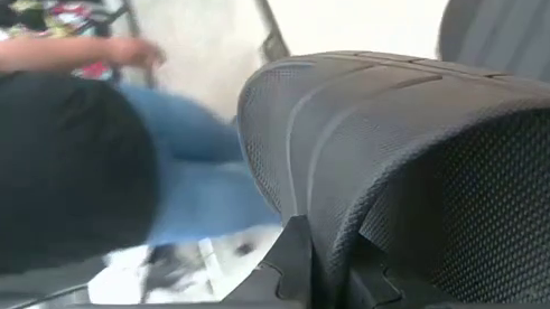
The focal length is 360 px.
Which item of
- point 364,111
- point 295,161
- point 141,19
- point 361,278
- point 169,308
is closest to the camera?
point 169,308

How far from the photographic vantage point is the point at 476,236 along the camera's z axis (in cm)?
12.2

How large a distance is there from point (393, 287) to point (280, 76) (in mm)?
110

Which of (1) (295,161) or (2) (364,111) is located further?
(1) (295,161)

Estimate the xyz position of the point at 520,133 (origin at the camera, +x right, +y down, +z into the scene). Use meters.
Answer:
(0.074, -0.006, 0.108)

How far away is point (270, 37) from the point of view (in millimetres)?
509

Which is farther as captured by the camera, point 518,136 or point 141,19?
point 141,19

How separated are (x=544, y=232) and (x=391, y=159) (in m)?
0.07

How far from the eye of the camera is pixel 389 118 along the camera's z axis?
86 mm

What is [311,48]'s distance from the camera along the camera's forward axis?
465 mm

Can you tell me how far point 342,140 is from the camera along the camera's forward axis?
9.3cm

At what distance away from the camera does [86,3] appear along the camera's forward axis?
233.6cm

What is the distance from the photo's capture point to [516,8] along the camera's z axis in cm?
27.5

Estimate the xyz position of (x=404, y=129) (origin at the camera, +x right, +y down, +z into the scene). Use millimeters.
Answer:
(28, -5, 79)

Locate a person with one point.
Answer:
[25, 176]

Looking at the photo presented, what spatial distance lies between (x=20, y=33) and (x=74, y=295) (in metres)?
1.45

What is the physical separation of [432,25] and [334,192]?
34.5cm

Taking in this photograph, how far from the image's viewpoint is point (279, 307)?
0.04 meters
